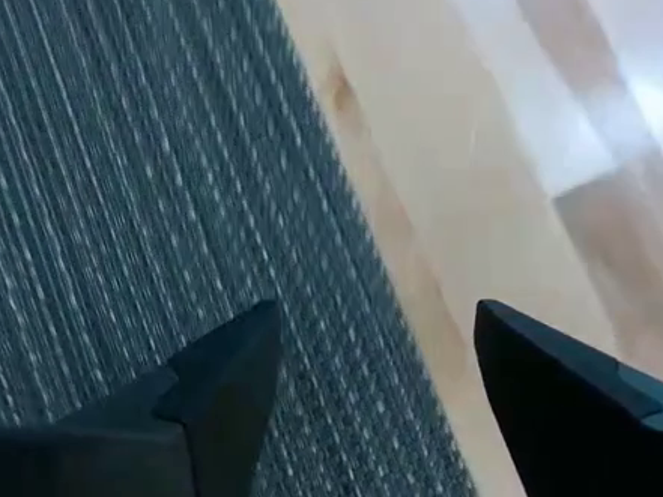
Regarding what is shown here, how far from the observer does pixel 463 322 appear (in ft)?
0.480

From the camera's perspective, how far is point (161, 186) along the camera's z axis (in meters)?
0.143

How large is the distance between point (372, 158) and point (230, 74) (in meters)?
0.051

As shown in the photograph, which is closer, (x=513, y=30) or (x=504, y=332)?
(x=504, y=332)

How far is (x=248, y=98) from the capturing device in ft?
0.498

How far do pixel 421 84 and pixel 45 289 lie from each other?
128mm

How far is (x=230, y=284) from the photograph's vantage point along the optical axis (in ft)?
0.459

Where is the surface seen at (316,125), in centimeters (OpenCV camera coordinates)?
(-0.5, -3.9, 15.3)

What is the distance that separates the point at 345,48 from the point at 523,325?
111mm

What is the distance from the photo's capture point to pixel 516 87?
164 millimetres

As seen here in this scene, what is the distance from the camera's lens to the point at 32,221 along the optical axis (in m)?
0.137

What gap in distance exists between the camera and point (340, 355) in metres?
0.140

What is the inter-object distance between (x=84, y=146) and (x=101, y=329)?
0.053m

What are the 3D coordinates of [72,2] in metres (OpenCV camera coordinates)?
(-0.080, -0.076, 0.151)

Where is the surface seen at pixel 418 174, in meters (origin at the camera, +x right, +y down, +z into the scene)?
(0.028, -0.023, 0.154)

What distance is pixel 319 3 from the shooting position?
16.1cm

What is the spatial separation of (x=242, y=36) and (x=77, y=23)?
5.0cm

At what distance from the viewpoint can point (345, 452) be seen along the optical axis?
13.5cm

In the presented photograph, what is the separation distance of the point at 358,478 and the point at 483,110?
4.76 inches

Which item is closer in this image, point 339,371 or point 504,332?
point 504,332

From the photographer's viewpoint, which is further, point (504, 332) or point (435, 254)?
point (435, 254)
